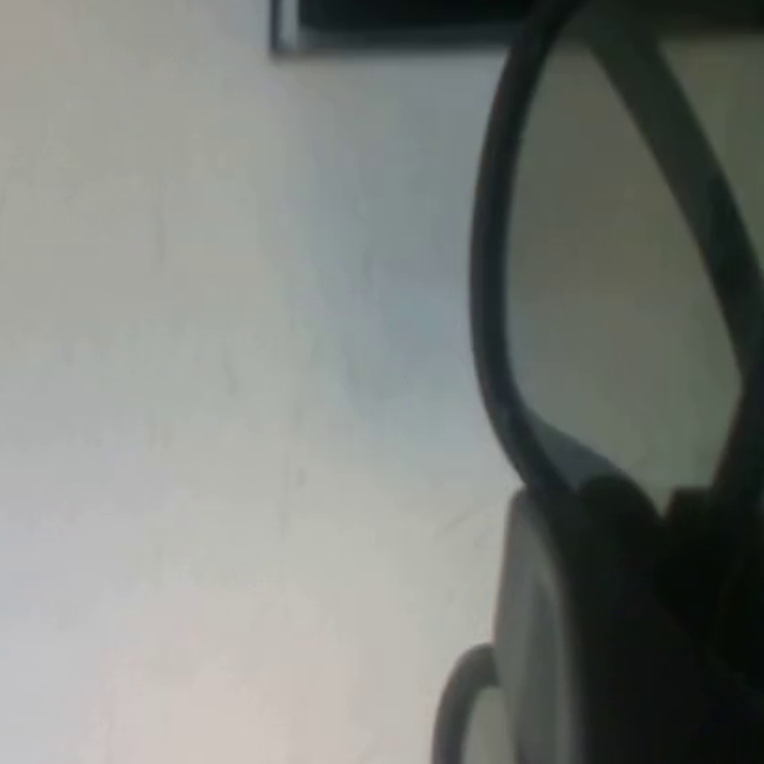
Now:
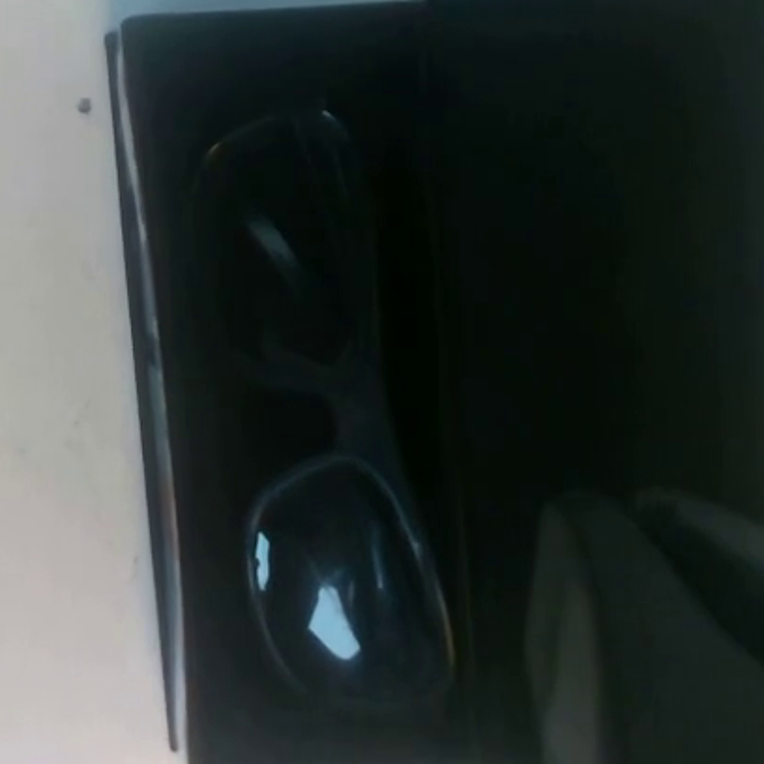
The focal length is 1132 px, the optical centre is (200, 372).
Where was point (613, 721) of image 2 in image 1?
on the gripper
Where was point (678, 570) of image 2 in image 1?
on the gripper
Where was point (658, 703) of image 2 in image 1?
on the gripper
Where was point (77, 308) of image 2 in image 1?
out of view
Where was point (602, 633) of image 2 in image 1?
on the gripper
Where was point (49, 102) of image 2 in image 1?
out of view
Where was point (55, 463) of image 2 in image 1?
out of view
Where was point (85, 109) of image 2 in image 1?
out of view
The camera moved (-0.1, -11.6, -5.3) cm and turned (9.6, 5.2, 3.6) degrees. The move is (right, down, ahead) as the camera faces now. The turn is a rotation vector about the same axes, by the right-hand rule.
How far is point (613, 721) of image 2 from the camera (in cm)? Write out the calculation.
Match in image 1: it moves with the camera, so can't triangulate
Estimated depth ≈ 7.4 cm
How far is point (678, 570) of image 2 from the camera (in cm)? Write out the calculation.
Match in image 1: it moves with the camera, so can't triangulate
Estimated depth ≈ 9.7 cm
